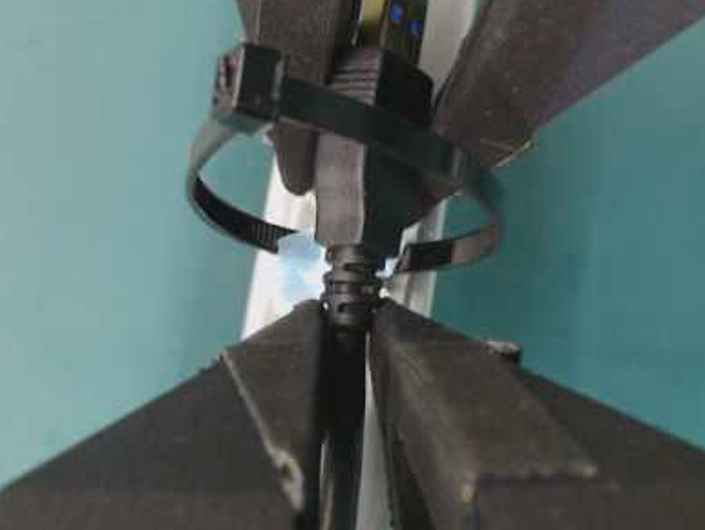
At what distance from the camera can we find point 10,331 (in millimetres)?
210

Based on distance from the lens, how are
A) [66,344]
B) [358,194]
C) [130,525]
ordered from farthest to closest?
[66,344] > [358,194] > [130,525]

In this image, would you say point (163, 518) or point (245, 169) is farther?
point (245, 169)

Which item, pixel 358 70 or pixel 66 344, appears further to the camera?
pixel 66 344

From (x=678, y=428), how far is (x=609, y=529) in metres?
0.155

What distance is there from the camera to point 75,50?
0.226m

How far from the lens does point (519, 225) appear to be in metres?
0.227

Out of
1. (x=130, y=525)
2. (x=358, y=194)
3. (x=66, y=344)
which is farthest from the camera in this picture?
(x=66, y=344)

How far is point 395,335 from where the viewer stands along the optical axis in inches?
4.98

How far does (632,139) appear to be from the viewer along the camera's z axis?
0.234 metres

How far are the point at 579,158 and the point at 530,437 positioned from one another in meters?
0.152

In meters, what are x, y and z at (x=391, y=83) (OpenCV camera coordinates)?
(0.005, -0.024, 0.155)

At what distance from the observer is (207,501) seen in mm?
74

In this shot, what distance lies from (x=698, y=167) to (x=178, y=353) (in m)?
0.107

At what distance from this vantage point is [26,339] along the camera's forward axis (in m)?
0.210

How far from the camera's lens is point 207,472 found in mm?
79

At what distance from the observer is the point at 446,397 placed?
3.84 inches

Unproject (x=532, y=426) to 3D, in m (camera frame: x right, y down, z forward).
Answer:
(0.013, 0.012, 0.089)

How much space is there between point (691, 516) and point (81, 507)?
0.038 meters

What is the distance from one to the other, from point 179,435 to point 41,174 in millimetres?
141

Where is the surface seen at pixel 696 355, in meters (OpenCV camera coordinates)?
(0.064, 0.017, 0.224)

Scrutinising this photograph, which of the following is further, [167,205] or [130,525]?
[167,205]

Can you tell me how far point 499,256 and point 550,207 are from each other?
1.4 cm
